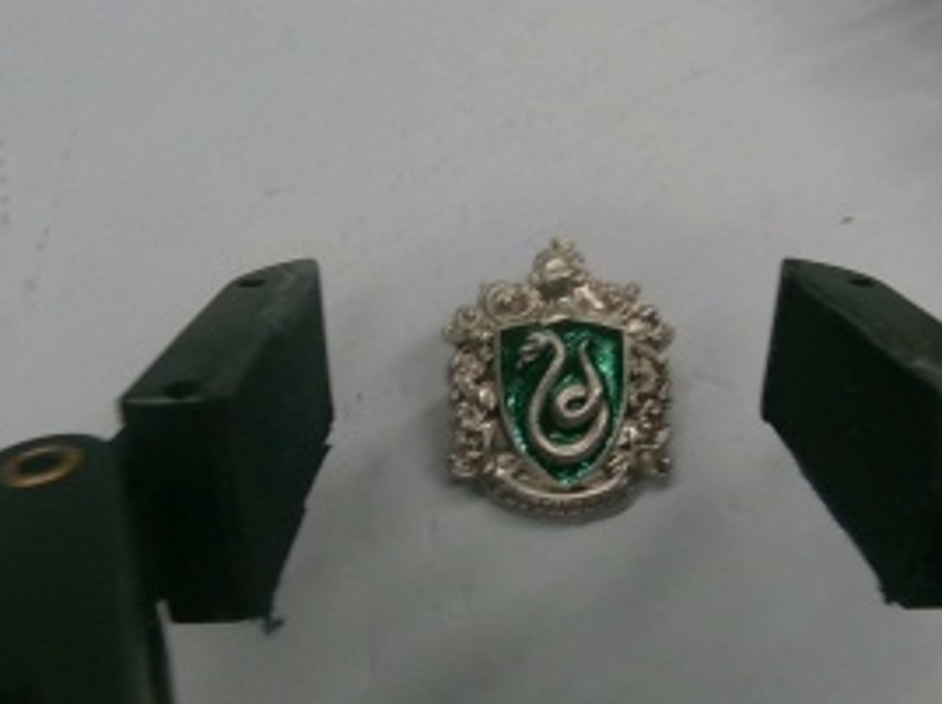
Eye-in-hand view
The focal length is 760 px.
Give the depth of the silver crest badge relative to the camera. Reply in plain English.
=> Approximately 4in.
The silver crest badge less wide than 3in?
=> yes
